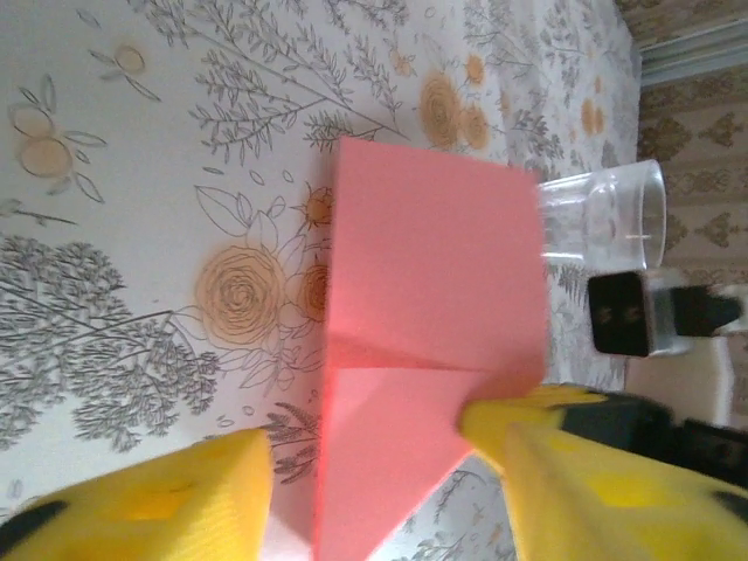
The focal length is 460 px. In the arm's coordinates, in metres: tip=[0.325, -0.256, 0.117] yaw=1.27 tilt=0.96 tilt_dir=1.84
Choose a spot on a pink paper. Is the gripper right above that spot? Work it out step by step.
Pink paper: pixel (437, 285)
Spot straight below the gripper: (166, 383)
Error right in the image ≈ 0.092 m
Error up in the image ≈ 0.033 m
Image right, in the arm's axes = (cos(yaw), sin(yaw)) = (cos(1.27), sin(1.27)) = (0.296, 0.955)
Image up, in the arm's axes = (-sin(yaw), cos(yaw)) = (-0.955, 0.296)
Move = error right * image right + error up * image up = 0.092 * (0.296, 0.955) + 0.033 * (-0.955, 0.296) = (-0.004, 0.098) m
New position = tip + move = (0.325, -0.256) + (-0.004, 0.098) = (0.321, -0.158) m
Distance to move = sqrt((-0.004)^2 + 0.098^2) = 0.098 m
Lined up (within 0.02 m)? 0.098 >= 0.02, so no
